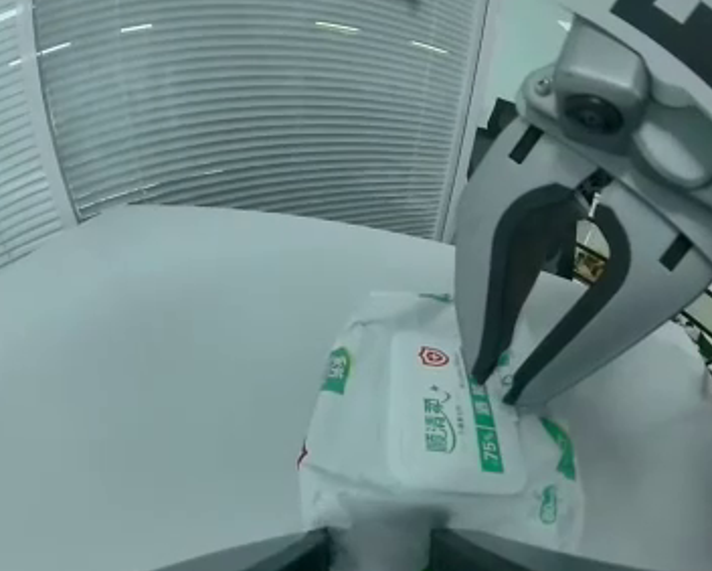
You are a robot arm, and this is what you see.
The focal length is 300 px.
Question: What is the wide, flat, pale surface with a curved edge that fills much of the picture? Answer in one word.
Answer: Table

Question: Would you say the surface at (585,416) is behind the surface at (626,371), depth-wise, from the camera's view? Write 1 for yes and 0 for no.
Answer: 0

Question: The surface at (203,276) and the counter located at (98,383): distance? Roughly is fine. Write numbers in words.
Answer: thirteen centimetres

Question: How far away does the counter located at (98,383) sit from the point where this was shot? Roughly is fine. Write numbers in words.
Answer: seventeen centimetres

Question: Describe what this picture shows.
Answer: A grey two-fingered gripper reaches down to a white and green package on a pale table, with window blinds behind it.

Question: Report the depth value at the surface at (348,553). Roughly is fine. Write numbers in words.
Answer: eight centimetres

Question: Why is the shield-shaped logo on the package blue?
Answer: It isn't blue; it's red.

